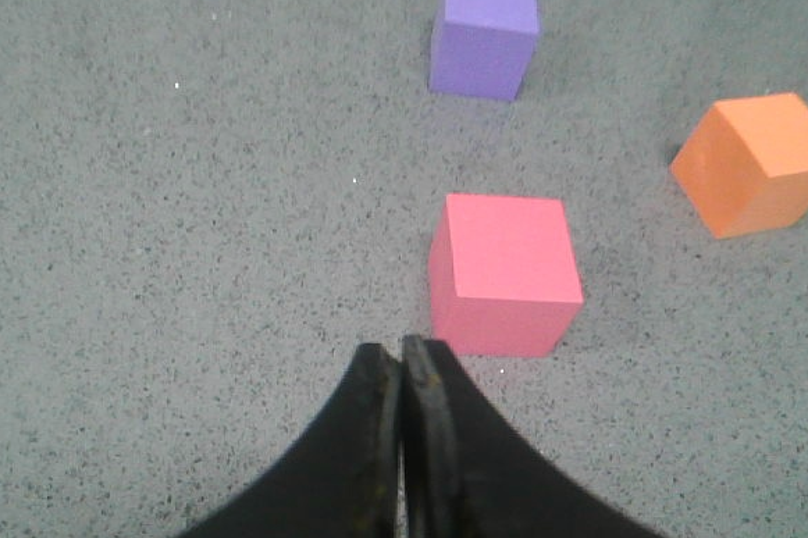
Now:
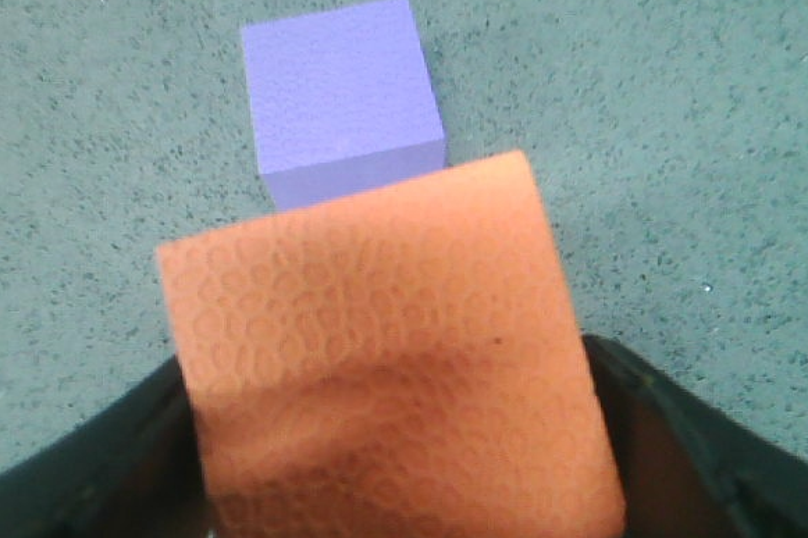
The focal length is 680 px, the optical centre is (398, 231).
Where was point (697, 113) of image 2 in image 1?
[661, 98]
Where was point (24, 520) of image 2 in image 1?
on the gripper
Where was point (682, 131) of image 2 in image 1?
[651, 103]
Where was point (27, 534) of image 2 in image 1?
on the gripper
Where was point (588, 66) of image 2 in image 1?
[608, 62]
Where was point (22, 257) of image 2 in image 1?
[279, 51]
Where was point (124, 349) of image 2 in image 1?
[327, 104]
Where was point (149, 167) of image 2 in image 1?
[356, 34]
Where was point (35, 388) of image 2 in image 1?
[276, 106]
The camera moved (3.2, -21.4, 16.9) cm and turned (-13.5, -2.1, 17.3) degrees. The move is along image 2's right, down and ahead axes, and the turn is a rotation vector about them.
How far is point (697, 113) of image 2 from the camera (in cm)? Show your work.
Match in image 1: (661, 98)
Lens distortion: small
Without the rotation = (661, 98) rotated by (13.5, 2.1, -17.3) degrees = (633, -168)
Shift in y = -168 - 113 = -281 px
Pixels from centre = -168 - 231 = -399 px
Depth = (focal length * move down - pixels from centre * move ahead) / shift = (680 * (-21.4) - (-399) * 16.9) / (-281) = (-14552 - (-6743.1)) / (-281) = -7808.9 / (-281) = 27.8 cm
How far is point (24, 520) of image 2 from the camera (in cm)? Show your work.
Match in image 1: it moves with the camera, so can't triangulate
Depth ~ 6.5 cm
